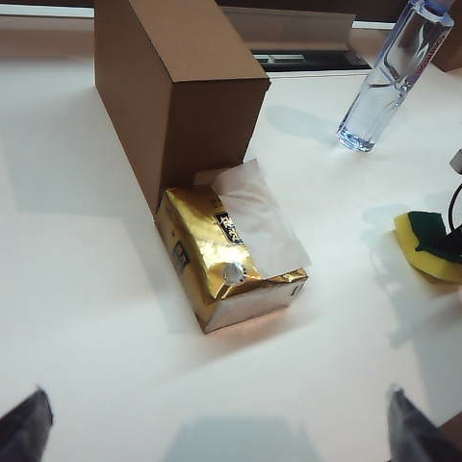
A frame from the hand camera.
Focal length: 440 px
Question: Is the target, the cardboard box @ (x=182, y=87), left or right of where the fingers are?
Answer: Left

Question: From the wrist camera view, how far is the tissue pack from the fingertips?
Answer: 28.1 cm

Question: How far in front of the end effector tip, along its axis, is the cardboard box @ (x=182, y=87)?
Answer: 29.5 cm

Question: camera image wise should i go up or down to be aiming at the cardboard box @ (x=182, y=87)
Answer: Up

